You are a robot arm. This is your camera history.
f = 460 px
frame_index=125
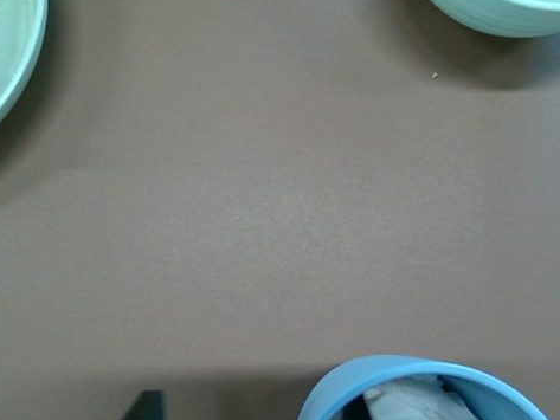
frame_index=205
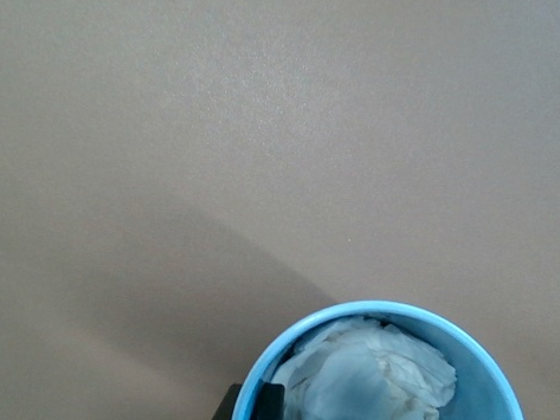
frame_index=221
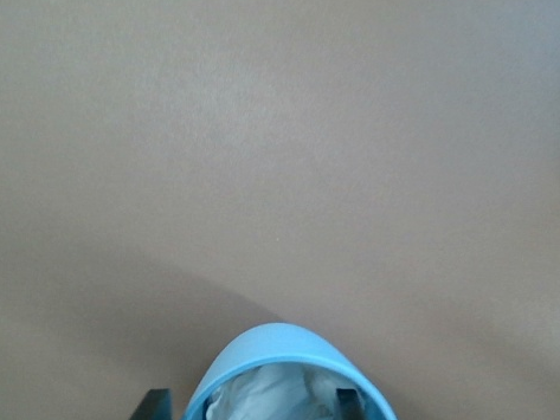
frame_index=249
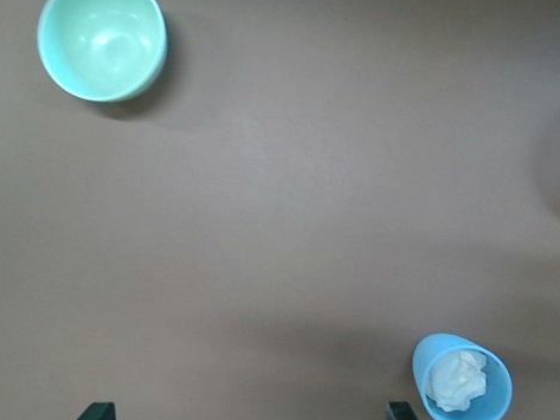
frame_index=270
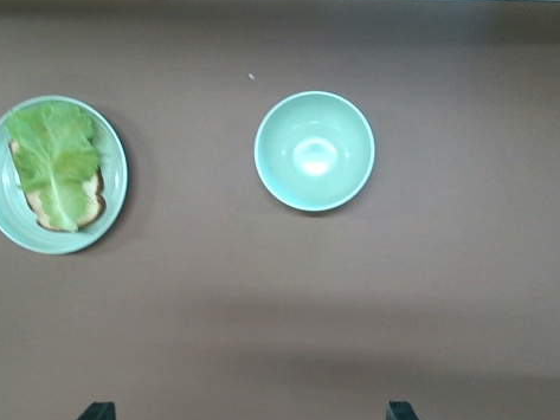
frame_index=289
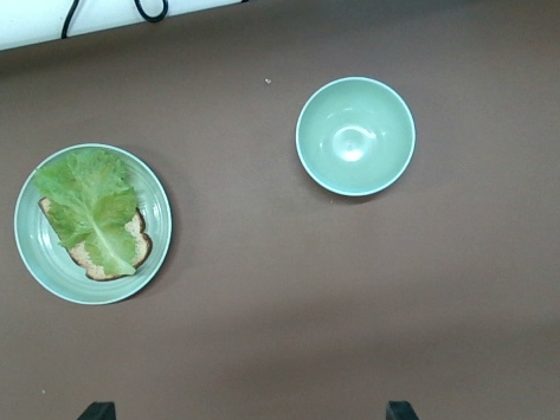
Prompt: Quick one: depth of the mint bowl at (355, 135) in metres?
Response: around 0.567 m

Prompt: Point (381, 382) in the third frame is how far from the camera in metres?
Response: around 0.251 m

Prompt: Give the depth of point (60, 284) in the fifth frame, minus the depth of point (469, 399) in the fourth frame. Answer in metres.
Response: 0.174 m

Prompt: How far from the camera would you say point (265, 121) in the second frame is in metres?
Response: around 0.223 m

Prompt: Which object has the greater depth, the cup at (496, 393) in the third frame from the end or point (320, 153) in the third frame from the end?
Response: point (320, 153) in the third frame from the end

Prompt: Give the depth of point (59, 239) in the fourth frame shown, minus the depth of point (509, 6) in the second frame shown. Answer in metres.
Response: 0.316 m

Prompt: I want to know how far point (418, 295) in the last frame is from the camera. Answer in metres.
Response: around 0.565 m

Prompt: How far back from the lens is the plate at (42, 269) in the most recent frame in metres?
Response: around 0.571 m

